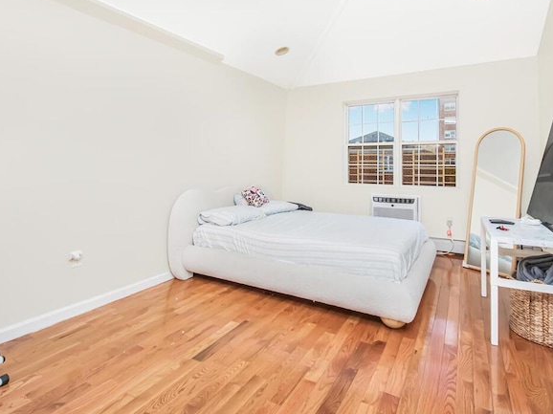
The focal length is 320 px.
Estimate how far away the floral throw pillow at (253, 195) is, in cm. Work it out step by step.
Edge pixels: (248, 187), (261, 206)
Real span ≈ 28.0 cm
Span in pixels = √((261 − 248)² + (206 − 187)²) = 23 px
Depth = focal length × real span / span in pixels = 320 × 28.0 / 23 = 389.6 cm
